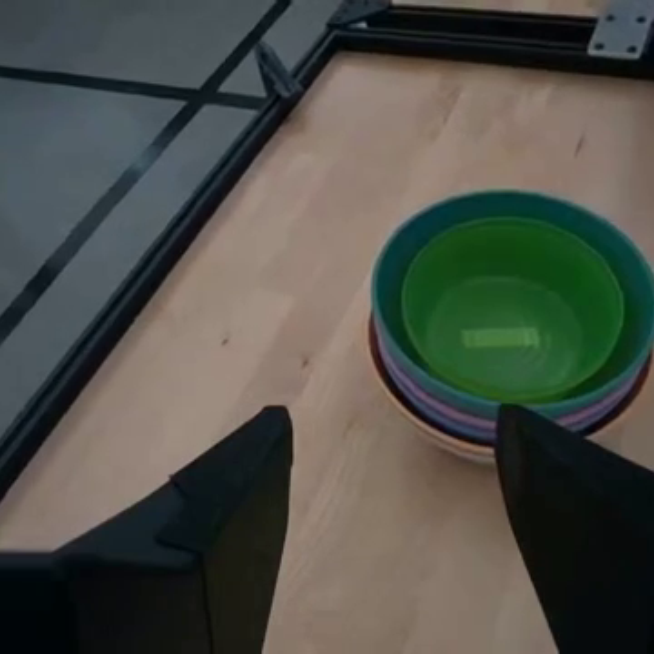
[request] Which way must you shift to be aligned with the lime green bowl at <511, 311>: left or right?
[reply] The answer is right.
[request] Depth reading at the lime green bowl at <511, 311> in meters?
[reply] 0.362 meters or so.
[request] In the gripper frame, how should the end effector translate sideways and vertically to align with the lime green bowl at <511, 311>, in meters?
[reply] Go 0.091 meters to the right and 0.056 meters down.
